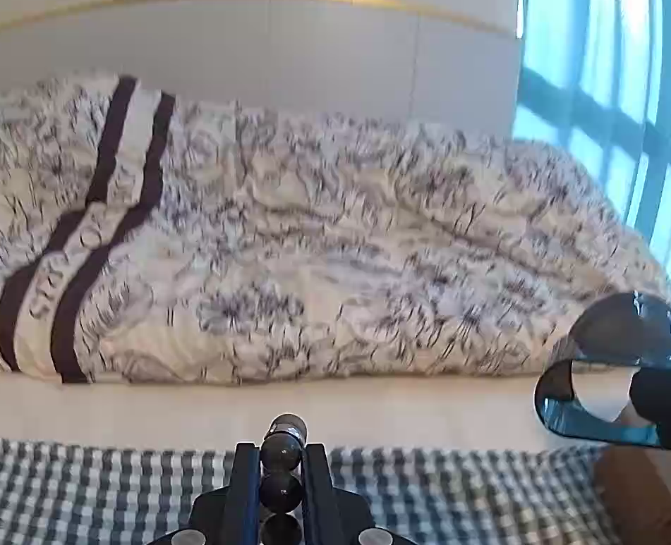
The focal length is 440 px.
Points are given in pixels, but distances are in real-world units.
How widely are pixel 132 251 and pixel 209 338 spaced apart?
210 mm

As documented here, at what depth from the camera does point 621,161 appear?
4.408 feet

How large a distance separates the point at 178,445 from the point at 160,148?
0.58 m

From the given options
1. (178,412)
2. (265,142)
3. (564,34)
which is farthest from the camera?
(564,34)

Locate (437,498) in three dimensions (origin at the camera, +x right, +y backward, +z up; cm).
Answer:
(9.4, -33.0, -18.9)

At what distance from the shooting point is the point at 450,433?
411 millimetres

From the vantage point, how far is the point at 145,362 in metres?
0.42

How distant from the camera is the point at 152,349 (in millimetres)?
423

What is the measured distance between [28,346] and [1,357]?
0.179ft

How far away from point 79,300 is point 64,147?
0.34 m

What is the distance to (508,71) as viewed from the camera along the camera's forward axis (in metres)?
1.15

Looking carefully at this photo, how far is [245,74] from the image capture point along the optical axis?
1.06 metres

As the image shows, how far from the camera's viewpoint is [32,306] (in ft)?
1.41

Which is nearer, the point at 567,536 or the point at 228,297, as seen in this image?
the point at 567,536

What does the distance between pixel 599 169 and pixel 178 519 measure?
5.396ft

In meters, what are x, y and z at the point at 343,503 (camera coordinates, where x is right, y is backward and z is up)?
(0.003, -0.087, -0.051)

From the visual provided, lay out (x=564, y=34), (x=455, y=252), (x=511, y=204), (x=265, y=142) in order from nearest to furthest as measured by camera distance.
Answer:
(x=455, y=252)
(x=511, y=204)
(x=265, y=142)
(x=564, y=34)

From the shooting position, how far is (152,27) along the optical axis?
38.15 inches

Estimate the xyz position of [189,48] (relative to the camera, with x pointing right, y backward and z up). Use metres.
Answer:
(-0.360, -1.010, 0.618)

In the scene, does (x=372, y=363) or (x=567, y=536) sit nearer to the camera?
(x=567, y=536)

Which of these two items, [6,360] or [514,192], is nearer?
[6,360]

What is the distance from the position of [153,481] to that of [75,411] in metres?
0.14

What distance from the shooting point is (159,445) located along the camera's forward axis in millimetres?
359
